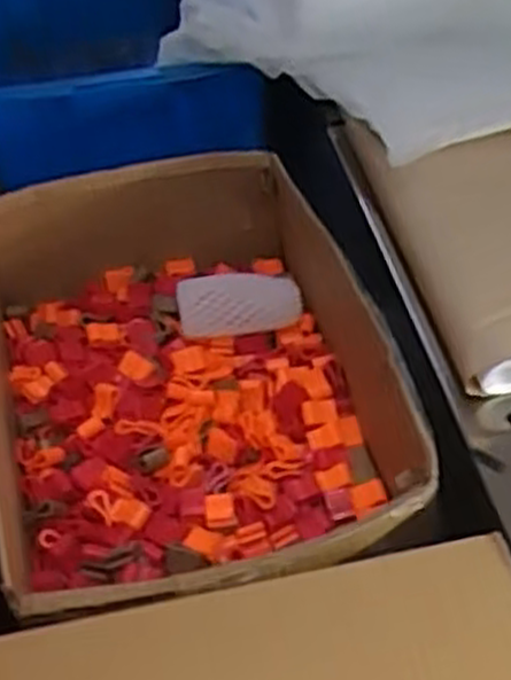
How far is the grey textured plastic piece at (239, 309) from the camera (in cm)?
80.3
